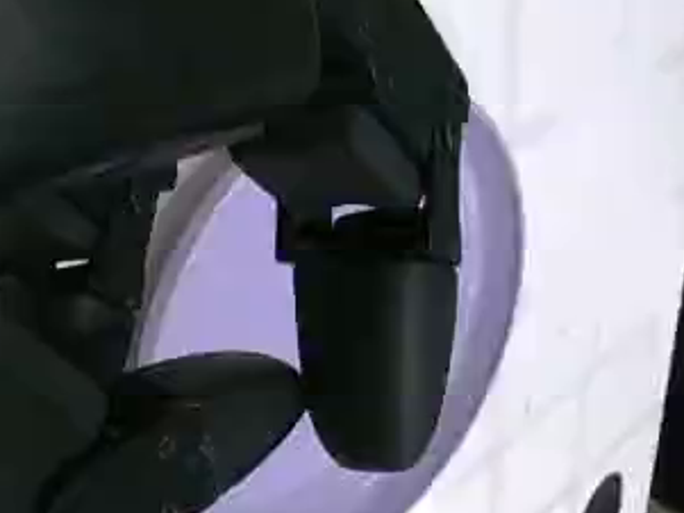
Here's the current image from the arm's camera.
Camera-wise, the surface at (21, 461) or the plate near (494, 232), which is closer? Answer in a sentence. It's the surface at (21, 461).
Work out how far the surface at (421, 225) is from the camera's viewpoint. Answer in a sentence. The depth is 13.5 cm.
Give the depth of the surface at (544, 443) relative to the camera. Answer in a sentence. I'd say 52.2 cm.
Depth of the surface at (498, 489) from the viewer? Answer in a sentence. It's 49.7 cm away.
Give an estimate of the distance between the plate near (494, 232) and the surface at (466, 1). Answer in a sentence. They're about 9.3 cm apart.
